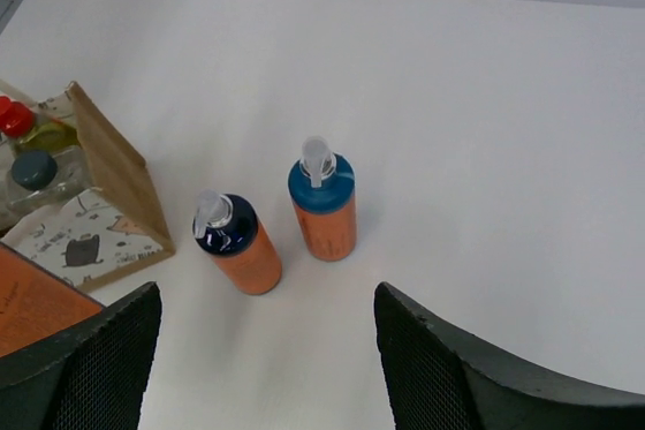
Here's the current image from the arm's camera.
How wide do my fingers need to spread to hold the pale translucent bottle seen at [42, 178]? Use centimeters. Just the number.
4.7
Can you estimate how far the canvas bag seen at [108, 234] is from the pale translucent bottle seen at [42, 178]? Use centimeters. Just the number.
10.3
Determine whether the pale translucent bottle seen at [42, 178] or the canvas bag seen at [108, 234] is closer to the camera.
pale translucent bottle
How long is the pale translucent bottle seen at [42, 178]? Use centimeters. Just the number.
7.1
